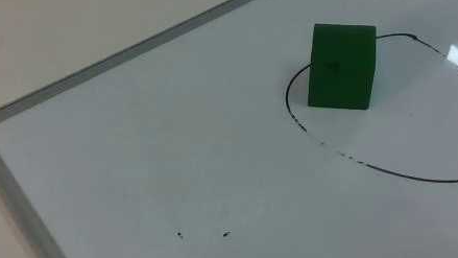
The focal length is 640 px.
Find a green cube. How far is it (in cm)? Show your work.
Pixel: (342, 67)
Endpoints: (340, 109), (344, 24)
Size in the image = sqrt((344 - 340)^2 + (109 - 24)^2) = 85 px
True size ≈ 6.8 cm
Depth = focal length * true size / size in the image = 640 * 6.8 / 85 = 51.2 cm
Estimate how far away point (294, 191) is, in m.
0.482
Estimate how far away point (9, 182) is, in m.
0.507
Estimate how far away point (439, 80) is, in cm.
54.9
